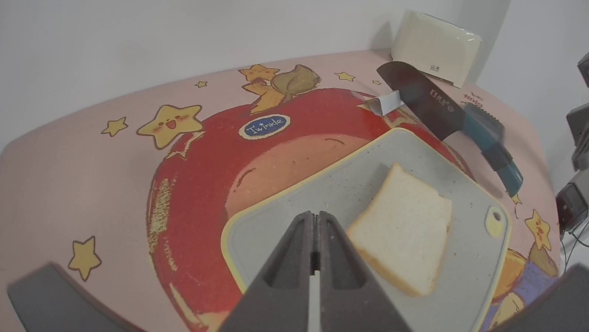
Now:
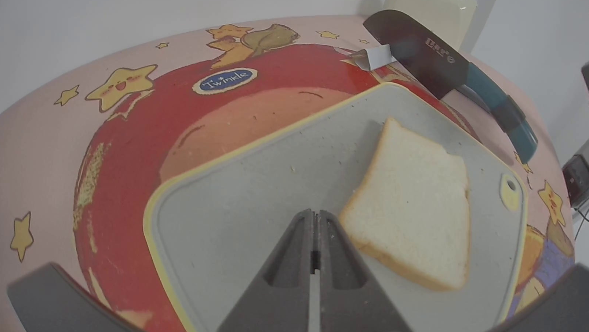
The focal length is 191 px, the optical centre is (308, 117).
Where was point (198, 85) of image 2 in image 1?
[243, 130]
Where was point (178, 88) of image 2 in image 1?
[226, 132]
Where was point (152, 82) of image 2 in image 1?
[200, 124]
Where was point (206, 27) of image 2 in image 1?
[238, 67]
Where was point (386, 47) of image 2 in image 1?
[396, 93]
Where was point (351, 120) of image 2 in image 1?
[367, 164]
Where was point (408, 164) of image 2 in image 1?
[409, 202]
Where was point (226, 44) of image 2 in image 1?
[259, 87]
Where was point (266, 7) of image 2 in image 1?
[290, 48]
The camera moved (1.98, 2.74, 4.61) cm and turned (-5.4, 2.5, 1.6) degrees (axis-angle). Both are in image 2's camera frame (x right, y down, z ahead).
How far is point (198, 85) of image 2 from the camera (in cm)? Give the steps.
Same point in image 1: (243, 130)
Lens distortion: too large to triangulate
Depth by eye ≈ 16.3 cm
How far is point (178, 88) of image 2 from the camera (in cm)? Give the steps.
Same point in image 1: (226, 132)
Lens distortion: too large to triangulate
Depth by eye ≈ 15.6 cm
